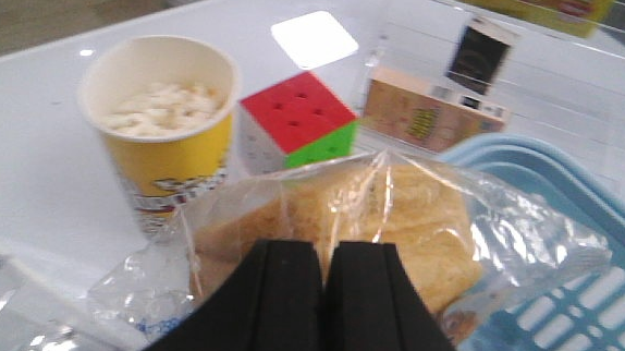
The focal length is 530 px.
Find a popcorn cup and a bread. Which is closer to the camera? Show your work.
Popcorn cup: pixel (164, 171), depth ≈ 42.2 cm
Bread: pixel (408, 206), depth ≈ 14.9 cm
Comparison: 14.9 < 42.2
Closer: bread
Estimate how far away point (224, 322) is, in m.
0.081
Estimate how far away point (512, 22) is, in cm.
57.6
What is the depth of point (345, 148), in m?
0.565
